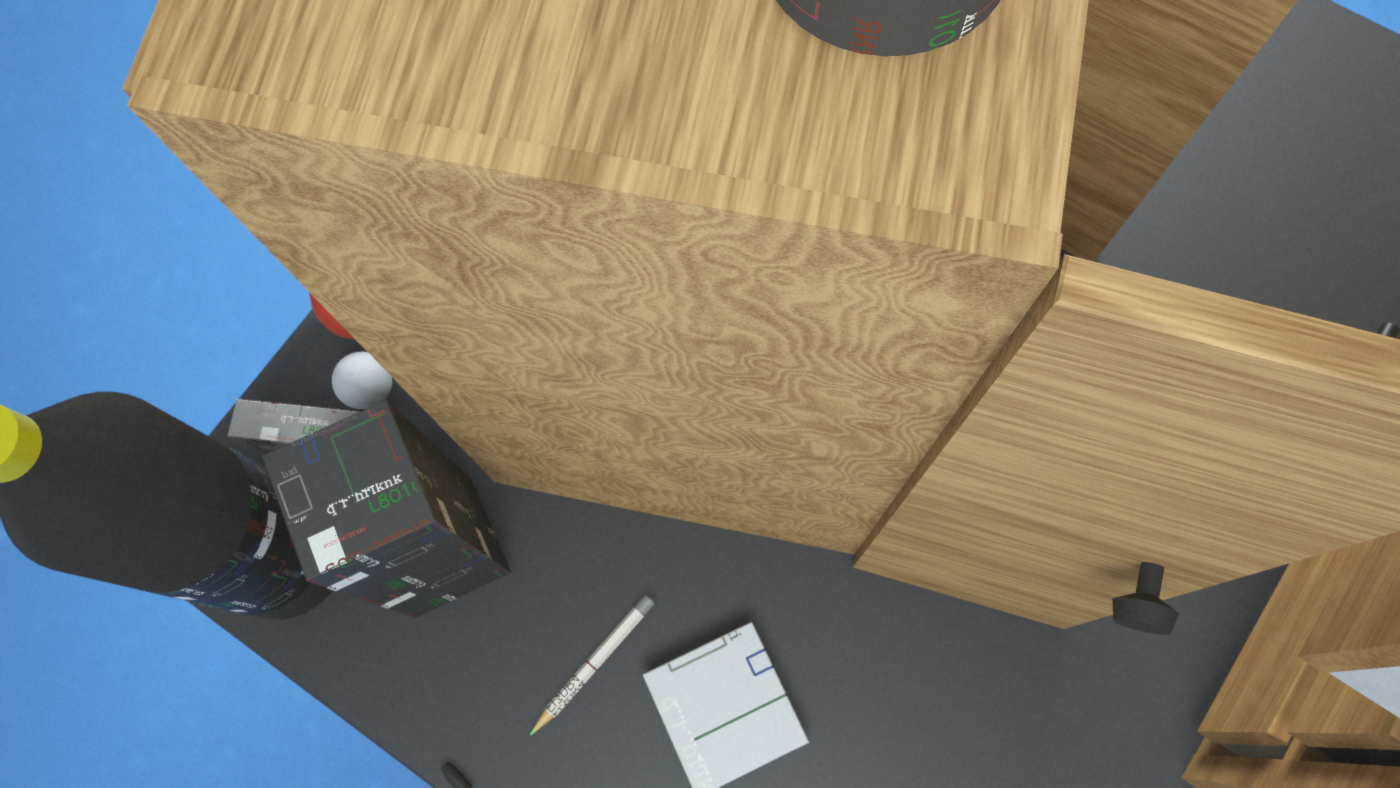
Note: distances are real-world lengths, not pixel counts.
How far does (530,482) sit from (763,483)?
0.204 meters

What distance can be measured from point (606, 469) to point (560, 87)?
14.12 inches

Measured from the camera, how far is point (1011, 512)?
0.470 metres

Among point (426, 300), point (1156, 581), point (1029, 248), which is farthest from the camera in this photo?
point (1156, 581)

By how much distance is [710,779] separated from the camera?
66.0cm

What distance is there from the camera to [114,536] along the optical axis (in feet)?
1.622

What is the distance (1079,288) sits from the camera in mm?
270

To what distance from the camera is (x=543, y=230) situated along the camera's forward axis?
31.6 centimetres

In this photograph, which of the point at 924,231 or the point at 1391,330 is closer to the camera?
the point at 924,231

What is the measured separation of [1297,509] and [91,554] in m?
0.495

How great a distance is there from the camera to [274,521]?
0.618 m

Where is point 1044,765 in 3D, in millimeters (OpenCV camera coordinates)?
(217, 234, 685)

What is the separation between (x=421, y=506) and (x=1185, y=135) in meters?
0.464

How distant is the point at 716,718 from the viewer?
2.198 feet

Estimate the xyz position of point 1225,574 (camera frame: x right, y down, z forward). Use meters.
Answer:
(0.224, 0.077, 0.463)

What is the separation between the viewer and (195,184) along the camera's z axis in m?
1.756

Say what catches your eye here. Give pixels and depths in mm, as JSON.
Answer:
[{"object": "ball", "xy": [361, 381], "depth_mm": 732}]

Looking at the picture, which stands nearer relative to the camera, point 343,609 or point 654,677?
point 654,677
